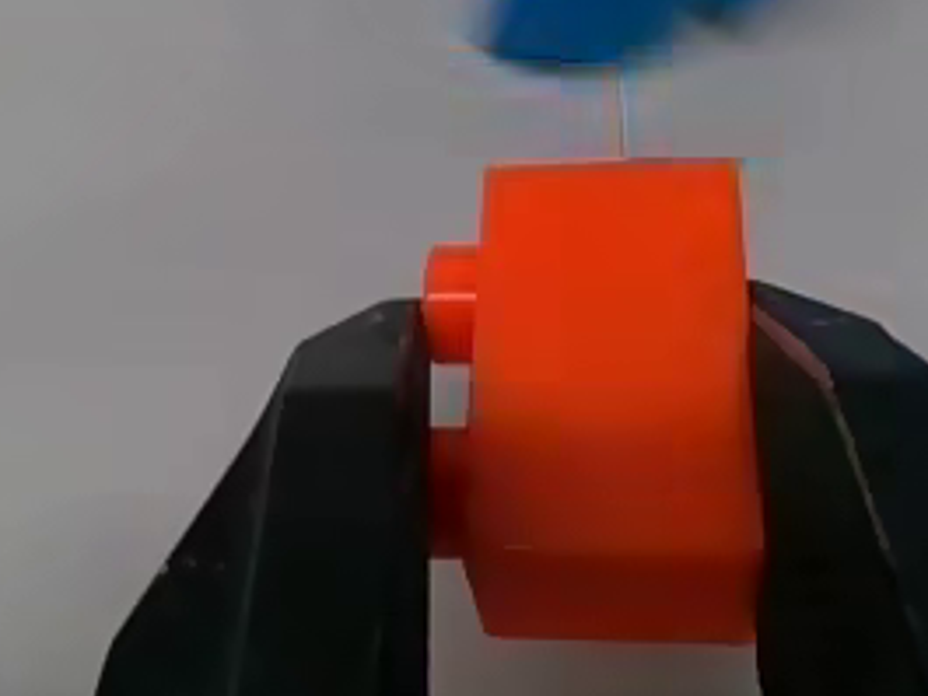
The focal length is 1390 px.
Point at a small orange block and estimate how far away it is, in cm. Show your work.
Position in the image: (600, 477)
Opposite edges: (580, 166), (603, 638)
Apparent size = √((603 - 580)² + (638 - 166)²) = 473 px
Actual size ≈ 3.1 cm
Distance from the camera = focal length · actual size / apparent size = 1390 · 3.1 / 473 = 9.1 cm
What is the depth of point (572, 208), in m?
0.09
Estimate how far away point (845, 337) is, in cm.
8.1
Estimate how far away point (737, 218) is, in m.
0.09
